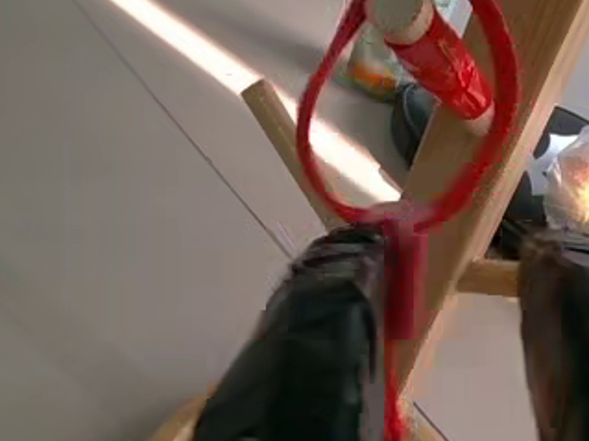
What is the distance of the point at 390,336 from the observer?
9.6 cm

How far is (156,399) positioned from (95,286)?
0.061 metres

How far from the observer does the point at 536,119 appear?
0.498 feet

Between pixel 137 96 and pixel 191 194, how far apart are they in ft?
0.336

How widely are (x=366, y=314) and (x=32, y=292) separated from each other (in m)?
0.244

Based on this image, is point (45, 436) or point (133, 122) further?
point (133, 122)

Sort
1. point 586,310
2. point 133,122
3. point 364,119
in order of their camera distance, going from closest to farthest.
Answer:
point 586,310
point 133,122
point 364,119

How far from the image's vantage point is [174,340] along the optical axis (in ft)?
0.944

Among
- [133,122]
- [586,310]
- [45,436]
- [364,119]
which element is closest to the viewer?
[586,310]

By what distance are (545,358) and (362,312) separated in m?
0.023

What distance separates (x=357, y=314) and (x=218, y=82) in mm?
432

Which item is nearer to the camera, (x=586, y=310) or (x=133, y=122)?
(x=586, y=310)

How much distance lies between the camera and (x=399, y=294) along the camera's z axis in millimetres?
97

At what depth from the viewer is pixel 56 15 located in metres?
0.505

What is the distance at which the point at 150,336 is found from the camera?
287mm

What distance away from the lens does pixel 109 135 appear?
0.398 meters

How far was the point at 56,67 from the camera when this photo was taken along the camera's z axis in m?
0.447

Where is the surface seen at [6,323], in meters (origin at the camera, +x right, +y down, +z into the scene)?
(-0.104, 0.037, 0.277)

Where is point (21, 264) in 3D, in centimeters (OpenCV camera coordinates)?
(-10.7, 1.7, 30.2)

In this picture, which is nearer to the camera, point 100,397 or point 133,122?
point 100,397

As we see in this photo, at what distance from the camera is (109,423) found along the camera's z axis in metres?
0.252

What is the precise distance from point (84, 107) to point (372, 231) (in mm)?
350

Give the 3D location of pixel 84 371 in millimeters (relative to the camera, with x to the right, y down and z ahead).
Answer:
(-73, 53, 267)
